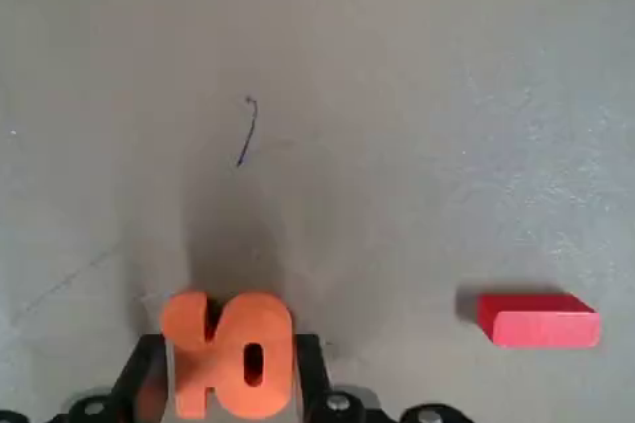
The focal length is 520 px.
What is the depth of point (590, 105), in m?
0.150
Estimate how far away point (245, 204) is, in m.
0.157
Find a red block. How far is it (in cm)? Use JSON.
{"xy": [515, 320], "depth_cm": 15.2}
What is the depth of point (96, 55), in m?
0.149
